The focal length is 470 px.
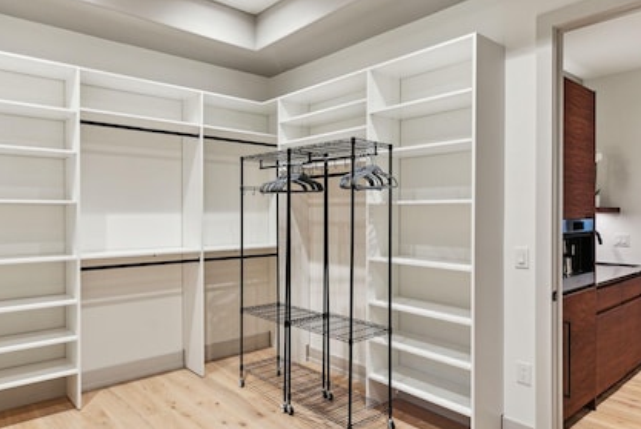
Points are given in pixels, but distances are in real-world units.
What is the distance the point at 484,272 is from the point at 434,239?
0.54 metres

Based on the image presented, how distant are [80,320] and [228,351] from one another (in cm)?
138

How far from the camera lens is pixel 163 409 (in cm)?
305

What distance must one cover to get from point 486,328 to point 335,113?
1.87 m

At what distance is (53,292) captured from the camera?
3150mm

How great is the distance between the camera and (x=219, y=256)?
3.99 meters

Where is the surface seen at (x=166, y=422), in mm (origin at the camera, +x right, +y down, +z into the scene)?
(-975, 1310, 2875)

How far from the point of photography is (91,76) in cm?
310

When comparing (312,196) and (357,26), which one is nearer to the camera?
(357,26)

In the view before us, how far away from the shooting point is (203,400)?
322 centimetres

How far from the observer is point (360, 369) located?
11.9 feet

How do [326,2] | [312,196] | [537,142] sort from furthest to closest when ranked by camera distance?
[312,196]
[326,2]
[537,142]

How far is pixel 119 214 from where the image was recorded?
3.47m

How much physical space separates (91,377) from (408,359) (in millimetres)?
2311

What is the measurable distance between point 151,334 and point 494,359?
2.53 m

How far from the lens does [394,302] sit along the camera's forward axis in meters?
3.09

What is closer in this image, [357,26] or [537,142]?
[537,142]

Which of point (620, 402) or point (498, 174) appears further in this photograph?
point (620, 402)

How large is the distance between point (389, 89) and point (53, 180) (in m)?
2.42

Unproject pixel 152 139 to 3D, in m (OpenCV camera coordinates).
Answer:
(-1.34, -0.60, 3.63)

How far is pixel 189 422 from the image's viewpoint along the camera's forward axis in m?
2.89

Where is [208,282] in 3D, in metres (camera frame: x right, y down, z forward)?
(-0.98, 0.59, 3.97)

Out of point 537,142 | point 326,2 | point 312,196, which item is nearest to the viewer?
point 537,142
